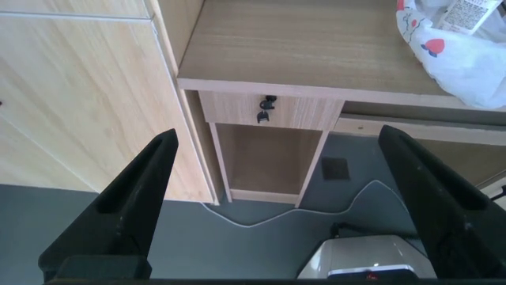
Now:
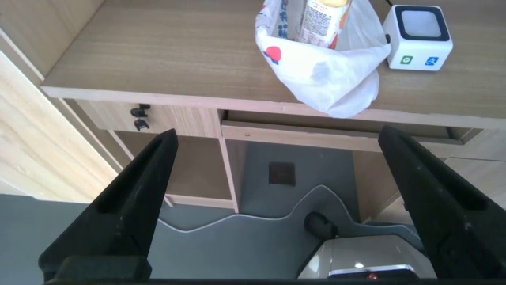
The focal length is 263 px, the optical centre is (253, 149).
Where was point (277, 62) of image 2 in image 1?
[435, 55]
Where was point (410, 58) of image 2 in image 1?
out of view
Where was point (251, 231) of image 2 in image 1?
[314, 225]
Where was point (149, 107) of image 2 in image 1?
[275, 99]
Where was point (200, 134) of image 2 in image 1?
[311, 127]
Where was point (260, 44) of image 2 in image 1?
[420, 37]
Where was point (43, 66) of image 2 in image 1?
[177, 60]
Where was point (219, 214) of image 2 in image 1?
[279, 209]
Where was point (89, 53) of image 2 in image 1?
[213, 46]
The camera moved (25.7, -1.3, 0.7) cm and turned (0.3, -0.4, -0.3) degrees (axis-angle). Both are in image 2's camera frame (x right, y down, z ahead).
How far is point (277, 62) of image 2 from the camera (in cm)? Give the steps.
In image 1: (435, 55)
Lens distortion: small
Corrected for the turn = (435, 55) rotated by (-0.3, 0.4, 0.3) degrees = (438, 57)
Shift in x = 438 - 277 = 161 px
Pixels from centre = 438 - 253 = 185 px
Depth = (focal length * move right - pixels from centre * move ahead) / shift = (263 * 25.7 - 185 * 0.7) / 161 = (6759.1 - 129.5) / 161 = 6629.6 / 161 = 41.2 cm
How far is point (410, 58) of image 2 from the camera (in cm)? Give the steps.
In image 1: out of view, so can't triangulate
Estimated depth ≈ 48.1 cm
